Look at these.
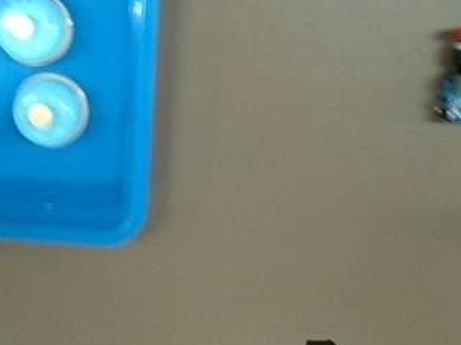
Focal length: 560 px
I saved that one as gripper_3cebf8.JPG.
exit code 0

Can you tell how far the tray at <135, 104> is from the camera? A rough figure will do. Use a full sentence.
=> The z-distance from the camera to the tray at <135, 104> is 466 millimetres.
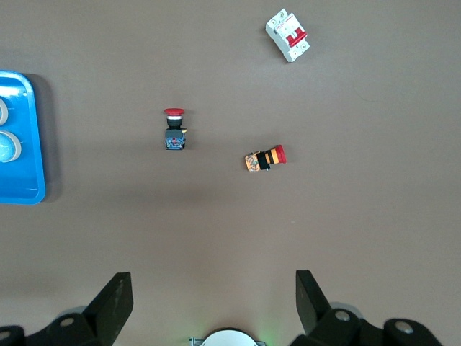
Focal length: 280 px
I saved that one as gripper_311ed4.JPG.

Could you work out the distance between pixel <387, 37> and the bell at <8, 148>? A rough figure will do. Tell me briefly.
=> Straight-line distance, pixel <387, 37> to the bell at <8, 148>: 755 millimetres.
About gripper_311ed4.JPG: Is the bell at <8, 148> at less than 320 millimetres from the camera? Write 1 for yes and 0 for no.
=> 0
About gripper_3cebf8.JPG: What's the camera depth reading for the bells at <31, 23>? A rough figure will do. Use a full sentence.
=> The bells at <31, 23> lie at roughly 432 millimetres from the camera.
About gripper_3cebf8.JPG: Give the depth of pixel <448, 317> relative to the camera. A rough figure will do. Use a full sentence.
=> Pixel <448, 317> appears at a camera distance of 557 millimetres.
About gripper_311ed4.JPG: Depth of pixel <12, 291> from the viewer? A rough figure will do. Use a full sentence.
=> The estimated depth of pixel <12, 291> from the camera is 665 millimetres.
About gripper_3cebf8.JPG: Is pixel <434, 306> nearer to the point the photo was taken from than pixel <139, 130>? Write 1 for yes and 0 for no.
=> 0
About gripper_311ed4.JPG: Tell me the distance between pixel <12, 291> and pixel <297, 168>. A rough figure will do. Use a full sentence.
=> Measured point to point, pixel <12, 291> and pixel <297, 168> are 729 millimetres apart.
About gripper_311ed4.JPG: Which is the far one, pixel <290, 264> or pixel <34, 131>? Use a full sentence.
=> Of pixel <290, 264> and pixel <34, 131>, the more remote from the camera is pixel <290, 264>.
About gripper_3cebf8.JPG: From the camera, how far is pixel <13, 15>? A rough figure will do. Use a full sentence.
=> The depth of pixel <13, 15> is 430 millimetres.
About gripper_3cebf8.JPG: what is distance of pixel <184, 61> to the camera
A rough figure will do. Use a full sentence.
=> Seen from the camera, pixel <184, 61> lies at a depth of 488 millimetres.
